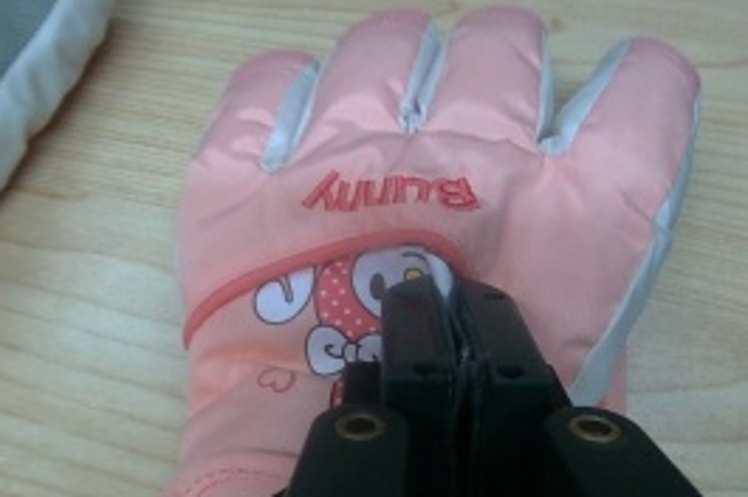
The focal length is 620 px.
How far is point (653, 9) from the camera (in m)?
0.201
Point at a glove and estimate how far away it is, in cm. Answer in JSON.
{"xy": [390, 168], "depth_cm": 12.1}
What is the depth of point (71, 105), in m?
0.174
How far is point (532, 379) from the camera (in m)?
0.076
